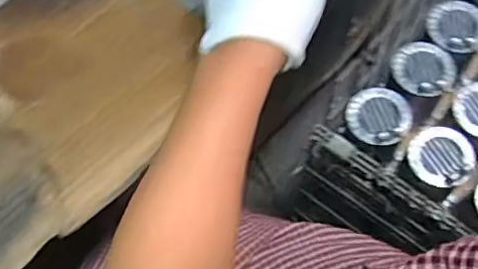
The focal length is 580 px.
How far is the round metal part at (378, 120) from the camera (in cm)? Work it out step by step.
Endpoints: (343, 117), (412, 117)
Real size ≈ 9.7 cm
Size in the image = 412 - 343 = 69 px
Distance from the camera = focal length × real size / size in the image = 580 × 9.7 / 69 = 81.5 cm
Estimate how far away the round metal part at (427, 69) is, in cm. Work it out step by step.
Endpoints: (389, 69), (457, 69)
Real size ≈ 9.7 cm
Size in the image = 457 - 389 = 68 px
Distance from the camera = focal length × real size / size in the image = 580 × 9.7 / 68 = 82.7 cm
